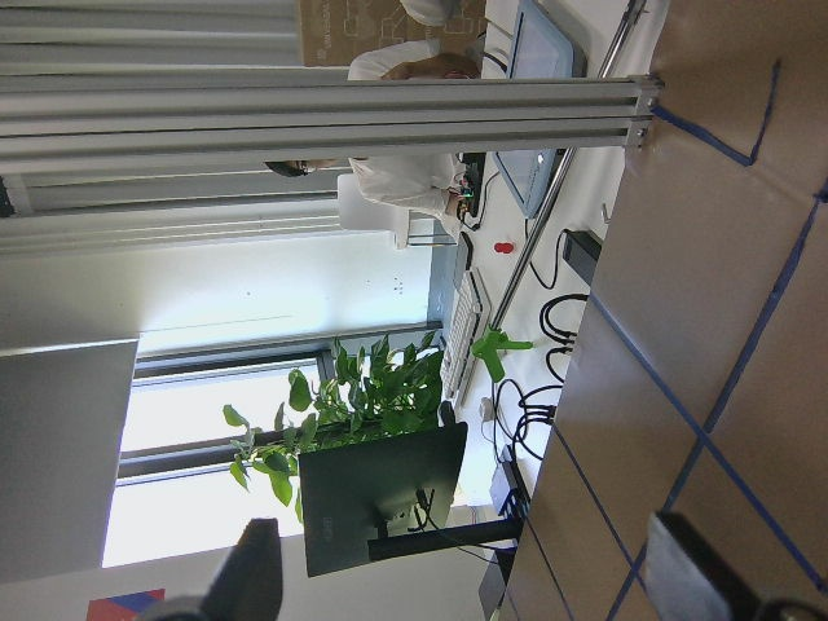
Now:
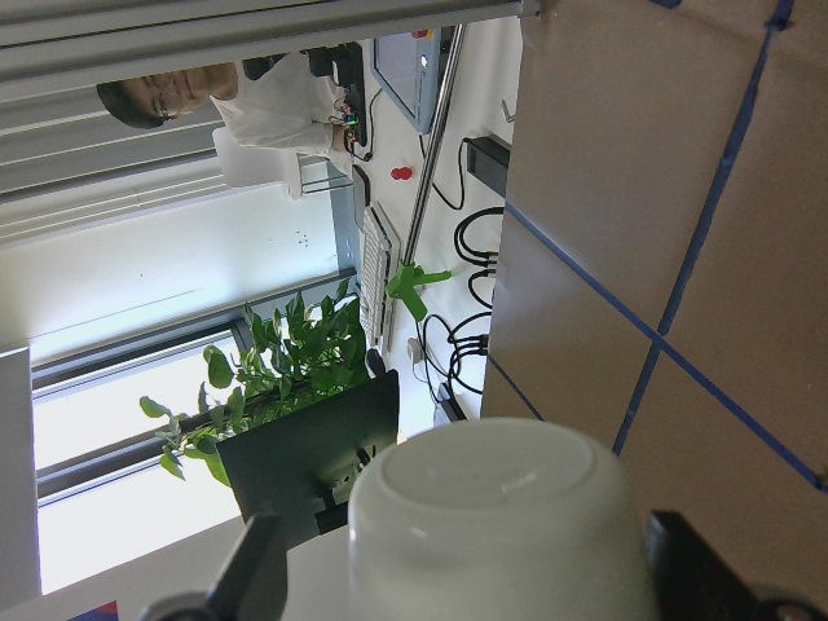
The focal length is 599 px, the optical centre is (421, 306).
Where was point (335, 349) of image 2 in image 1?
[410, 396]
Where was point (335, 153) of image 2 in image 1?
[446, 216]
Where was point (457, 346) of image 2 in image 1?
[526, 411]
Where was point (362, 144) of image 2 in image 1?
[473, 215]
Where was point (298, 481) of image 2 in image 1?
[359, 506]
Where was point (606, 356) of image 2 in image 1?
[656, 443]
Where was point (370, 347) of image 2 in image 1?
[445, 399]
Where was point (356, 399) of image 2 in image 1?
[426, 441]
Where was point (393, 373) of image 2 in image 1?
[463, 425]
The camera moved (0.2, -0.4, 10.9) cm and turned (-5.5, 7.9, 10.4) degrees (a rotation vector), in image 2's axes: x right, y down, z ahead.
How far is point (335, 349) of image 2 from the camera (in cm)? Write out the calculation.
In image 1: (410, 396)
Lens distortion: small
Without the rotation = (410, 396) rotated by (5.5, -7.9, -10.4) degrees = (339, 347)
Disparity in x = 339 - 335 = 4 px, too small to triangulate
Estimated depth: about 302.2 cm
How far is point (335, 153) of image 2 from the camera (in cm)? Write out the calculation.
In image 1: (446, 216)
Lens distortion: small
Without the rotation = (446, 216) rotated by (5.5, -7.9, -10.4) degrees = (341, 160)
Disparity in y = 160 - 153 = 7 px, too small to triangulate
Estimated depth: about 163.3 cm
